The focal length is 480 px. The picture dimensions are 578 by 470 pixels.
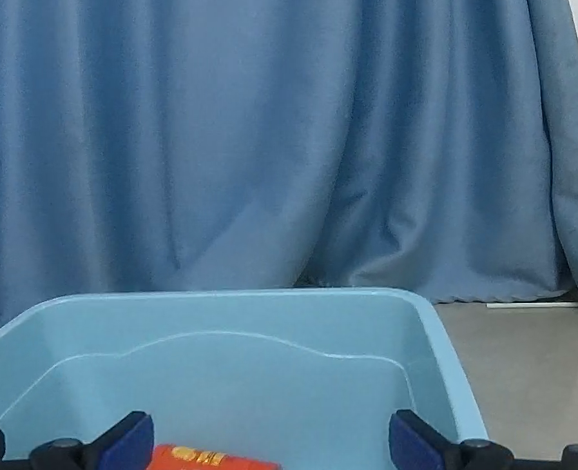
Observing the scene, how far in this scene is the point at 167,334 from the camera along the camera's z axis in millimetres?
368

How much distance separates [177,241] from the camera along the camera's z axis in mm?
809

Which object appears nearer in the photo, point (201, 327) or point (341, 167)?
point (201, 327)

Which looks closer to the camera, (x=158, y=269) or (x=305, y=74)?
(x=305, y=74)

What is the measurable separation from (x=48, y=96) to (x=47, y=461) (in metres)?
0.85

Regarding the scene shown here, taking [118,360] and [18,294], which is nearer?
[118,360]

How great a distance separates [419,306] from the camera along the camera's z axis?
31.2 cm

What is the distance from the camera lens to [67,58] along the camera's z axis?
2.415 ft

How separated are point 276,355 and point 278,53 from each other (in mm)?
508

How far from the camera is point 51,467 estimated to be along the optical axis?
7.4cm

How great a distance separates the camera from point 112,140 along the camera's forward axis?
0.81 metres

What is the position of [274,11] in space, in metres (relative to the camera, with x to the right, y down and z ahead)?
(-0.022, -0.352, 0.693)

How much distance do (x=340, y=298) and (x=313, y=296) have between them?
2.0 cm

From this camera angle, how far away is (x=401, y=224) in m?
0.71

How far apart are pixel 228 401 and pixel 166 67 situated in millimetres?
609

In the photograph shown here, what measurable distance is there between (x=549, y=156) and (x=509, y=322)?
27.8 cm

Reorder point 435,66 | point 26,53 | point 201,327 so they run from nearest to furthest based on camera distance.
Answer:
point 201,327 < point 435,66 < point 26,53

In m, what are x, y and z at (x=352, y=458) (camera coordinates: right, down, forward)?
(0.052, 0.178, 0.353)

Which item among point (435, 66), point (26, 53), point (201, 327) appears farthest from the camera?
point (26, 53)

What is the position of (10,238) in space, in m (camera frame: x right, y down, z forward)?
(-0.528, -0.011, 0.801)

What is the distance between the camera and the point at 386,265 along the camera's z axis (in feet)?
2.35

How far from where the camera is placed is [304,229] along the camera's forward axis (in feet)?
2.28

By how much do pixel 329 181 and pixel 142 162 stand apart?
1.127 feet
